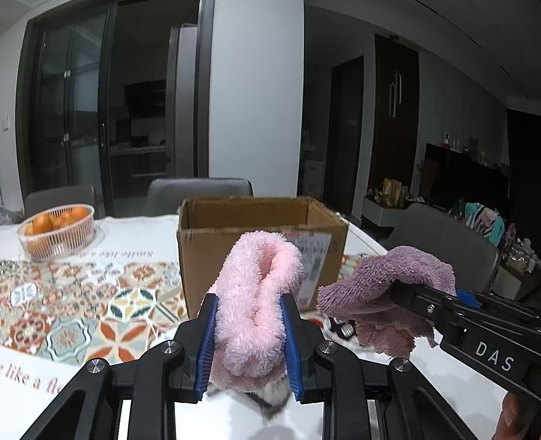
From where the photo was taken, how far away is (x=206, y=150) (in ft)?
4.853

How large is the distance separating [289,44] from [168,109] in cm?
94.2

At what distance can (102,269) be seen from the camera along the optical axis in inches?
17.26

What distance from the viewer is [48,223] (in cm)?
47.4

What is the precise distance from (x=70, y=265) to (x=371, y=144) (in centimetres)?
276.1

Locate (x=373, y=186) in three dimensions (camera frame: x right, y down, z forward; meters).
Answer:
(1.166, -0.385, 2.641)

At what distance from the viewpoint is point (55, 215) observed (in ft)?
1.902

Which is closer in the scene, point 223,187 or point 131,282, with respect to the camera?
point 131,282

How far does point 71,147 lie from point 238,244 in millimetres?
1925

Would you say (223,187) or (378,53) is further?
(378,53)

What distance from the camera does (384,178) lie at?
8.645 ft

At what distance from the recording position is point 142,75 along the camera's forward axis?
2.804 meters

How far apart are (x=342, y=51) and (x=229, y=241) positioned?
358.8 cm

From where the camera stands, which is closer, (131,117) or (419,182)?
(419,182)

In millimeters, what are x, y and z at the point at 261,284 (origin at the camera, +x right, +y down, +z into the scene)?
(-4, 32, 121)

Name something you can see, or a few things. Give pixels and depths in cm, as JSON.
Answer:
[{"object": "open cardboard box", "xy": [211, 254], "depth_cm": 30.1}, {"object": "fluffy pink sock", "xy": [255, 298], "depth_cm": 11.0}]

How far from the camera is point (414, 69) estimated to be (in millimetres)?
2216

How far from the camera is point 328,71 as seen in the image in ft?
10.845
